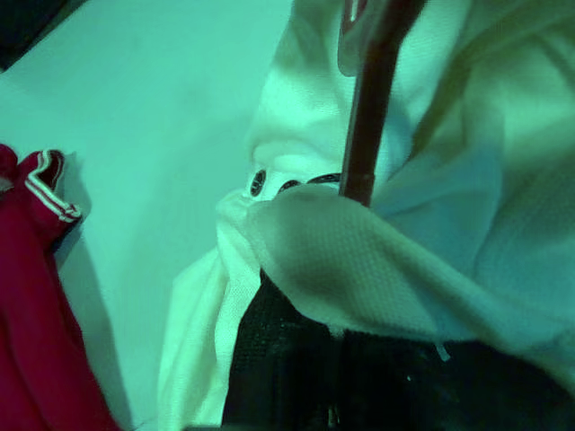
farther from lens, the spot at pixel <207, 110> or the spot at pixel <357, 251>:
The spot at pixel <207, 110>.
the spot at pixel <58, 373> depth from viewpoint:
20.2 cm.
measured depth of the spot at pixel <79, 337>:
24.7 cm.
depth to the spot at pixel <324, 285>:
6.1 cm.
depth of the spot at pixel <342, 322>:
6.0 cm.
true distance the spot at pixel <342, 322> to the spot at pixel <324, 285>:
0.7 cm.
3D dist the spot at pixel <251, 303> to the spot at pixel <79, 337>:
23.5 cm.
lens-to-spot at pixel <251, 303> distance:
6.6 cm.
